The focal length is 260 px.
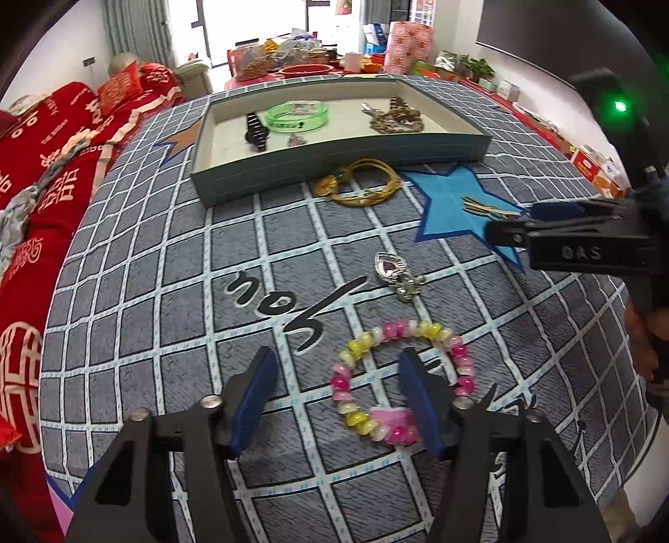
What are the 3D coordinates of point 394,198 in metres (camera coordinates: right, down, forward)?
(0.044, -0.068, 0.188)

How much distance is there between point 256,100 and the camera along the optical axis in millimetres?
276

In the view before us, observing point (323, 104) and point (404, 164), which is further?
point (323, 104)

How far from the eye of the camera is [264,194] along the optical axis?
0.191 meters

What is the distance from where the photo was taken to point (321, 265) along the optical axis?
0.507ft

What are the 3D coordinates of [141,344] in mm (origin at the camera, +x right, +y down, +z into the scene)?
(-122, 37, 125)

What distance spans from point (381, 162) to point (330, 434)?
19.2 cm

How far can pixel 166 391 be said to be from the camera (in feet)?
0.368

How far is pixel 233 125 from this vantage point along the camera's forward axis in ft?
0.881

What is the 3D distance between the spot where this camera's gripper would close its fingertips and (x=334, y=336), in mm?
9

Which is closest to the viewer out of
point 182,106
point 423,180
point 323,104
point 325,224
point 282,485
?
point 282,485

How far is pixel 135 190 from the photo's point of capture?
0.211 m

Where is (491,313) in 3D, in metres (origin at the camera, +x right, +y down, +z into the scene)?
(0.095, 0.017, 0.138)

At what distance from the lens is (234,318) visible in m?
0.136

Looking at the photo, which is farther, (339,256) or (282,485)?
(339,256)

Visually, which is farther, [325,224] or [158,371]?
[325,224]

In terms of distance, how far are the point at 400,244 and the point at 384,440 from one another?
118 millimetres

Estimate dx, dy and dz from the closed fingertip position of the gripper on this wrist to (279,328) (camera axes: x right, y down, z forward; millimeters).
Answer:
(-30, -12, 3)

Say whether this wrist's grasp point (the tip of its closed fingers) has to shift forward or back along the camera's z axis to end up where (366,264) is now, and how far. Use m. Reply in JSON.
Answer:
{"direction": "forward", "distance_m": 0.025}

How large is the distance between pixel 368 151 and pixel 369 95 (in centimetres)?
22.4

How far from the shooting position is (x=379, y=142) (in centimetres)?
18.2

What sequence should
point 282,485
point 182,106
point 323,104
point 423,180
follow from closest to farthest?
1. point 282,485
2. point 423,180
3. point 323,104
4. point 182,106

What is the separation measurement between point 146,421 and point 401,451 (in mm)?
106

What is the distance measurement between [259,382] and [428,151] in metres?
0.226

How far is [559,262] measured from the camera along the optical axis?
3.73 inches

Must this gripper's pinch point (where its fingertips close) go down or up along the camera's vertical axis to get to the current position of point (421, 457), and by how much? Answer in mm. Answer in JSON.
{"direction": "down", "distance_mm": 47}

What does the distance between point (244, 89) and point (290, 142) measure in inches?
13.59
